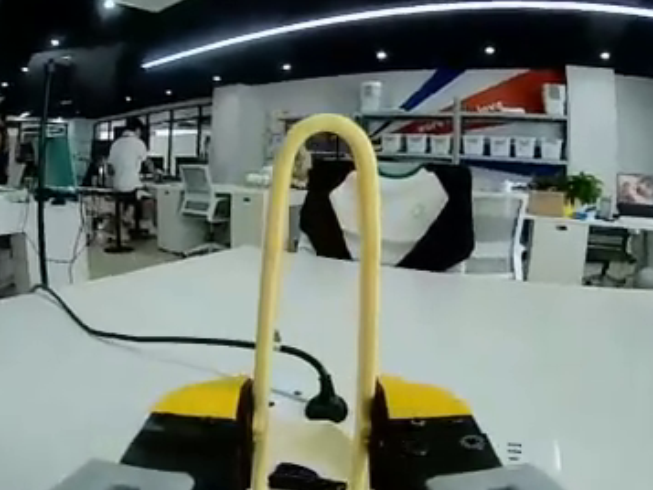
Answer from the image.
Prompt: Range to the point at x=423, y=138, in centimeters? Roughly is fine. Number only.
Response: 458

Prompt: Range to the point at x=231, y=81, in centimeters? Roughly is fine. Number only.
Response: 535

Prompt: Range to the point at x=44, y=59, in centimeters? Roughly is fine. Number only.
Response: 130

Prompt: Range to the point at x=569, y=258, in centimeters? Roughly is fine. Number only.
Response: 211

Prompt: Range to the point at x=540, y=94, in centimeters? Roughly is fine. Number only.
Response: 405

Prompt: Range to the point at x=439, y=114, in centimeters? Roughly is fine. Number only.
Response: 453

